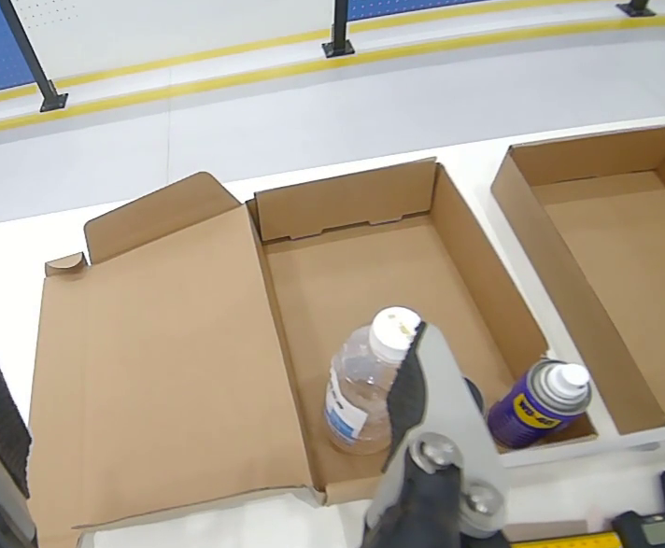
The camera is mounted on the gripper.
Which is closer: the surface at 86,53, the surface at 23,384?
surface at 23,384

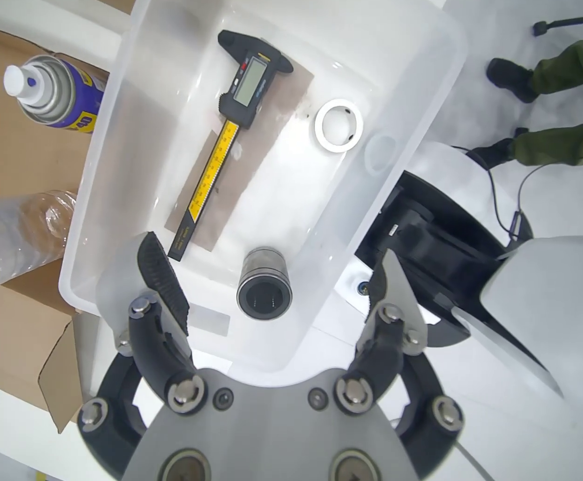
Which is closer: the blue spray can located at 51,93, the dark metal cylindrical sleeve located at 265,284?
blue spray can

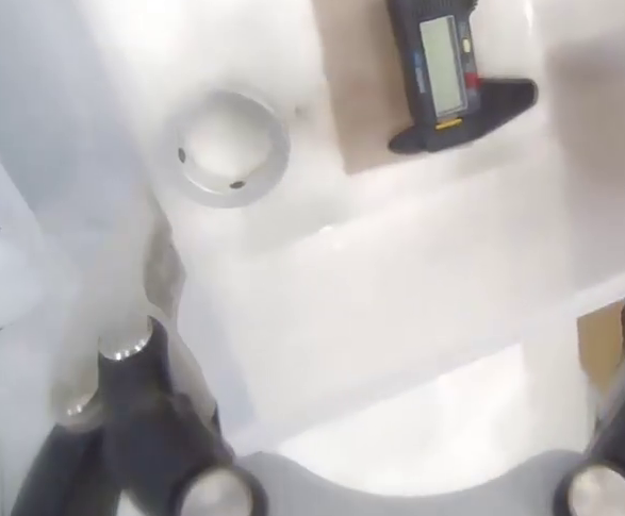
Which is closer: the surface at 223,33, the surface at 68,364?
surface at 68,364

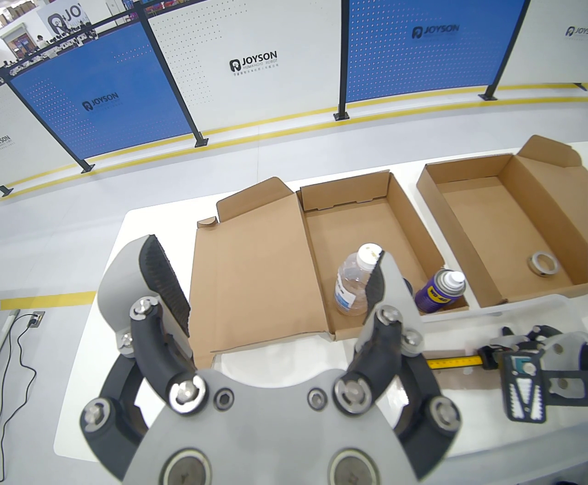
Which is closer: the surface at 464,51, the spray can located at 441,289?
spray can located at 441,289

